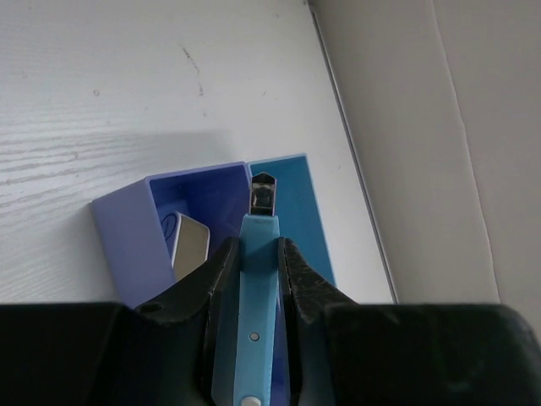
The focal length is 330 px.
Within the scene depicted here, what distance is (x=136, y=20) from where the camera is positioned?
0.249 m

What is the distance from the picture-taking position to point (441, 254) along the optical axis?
1.785 feet

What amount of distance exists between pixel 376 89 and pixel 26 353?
56.1 centimetres

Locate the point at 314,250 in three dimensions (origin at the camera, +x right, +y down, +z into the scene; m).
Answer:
(0.036, 0.036, 0.281)

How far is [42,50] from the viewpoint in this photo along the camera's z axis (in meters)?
0.196

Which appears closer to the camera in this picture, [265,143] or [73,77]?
[73,77]

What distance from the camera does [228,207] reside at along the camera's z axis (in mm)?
228

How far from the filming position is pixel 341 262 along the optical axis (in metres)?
0.431

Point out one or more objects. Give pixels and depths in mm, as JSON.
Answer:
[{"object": "light blue pen", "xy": [250, 338], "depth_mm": 147}, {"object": "box", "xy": [127, 237], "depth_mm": 180}]

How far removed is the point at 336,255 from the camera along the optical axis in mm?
422

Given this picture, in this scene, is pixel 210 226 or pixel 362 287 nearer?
pixel 210 226

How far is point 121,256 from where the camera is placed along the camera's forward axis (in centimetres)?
19.1

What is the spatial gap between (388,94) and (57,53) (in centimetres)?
44.7

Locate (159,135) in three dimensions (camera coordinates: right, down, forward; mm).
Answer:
(-86, -54, 249)

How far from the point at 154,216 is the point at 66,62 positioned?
129mm

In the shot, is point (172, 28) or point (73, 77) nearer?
point (73, 77)

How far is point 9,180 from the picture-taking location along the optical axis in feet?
0.572

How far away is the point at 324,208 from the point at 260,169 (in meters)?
0.189
